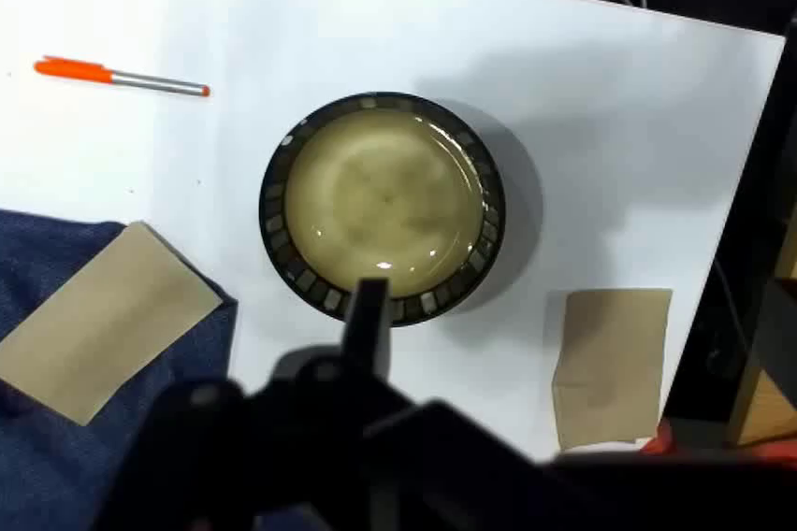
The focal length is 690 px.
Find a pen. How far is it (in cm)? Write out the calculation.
Pixel: (57, 66)
Endpoints: (35, 63), (209, 88)
Size in pixels = √((209 − 35)² + (88 − 63)²) = 176 px
Real size ≈ 13.8 cm
Depth = focal length × real size / size in pixels = 690 × 13.8 / 176 = 54.1 cm
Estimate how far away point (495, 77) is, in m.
0.58
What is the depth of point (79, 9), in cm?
54.3
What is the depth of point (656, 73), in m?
0.59
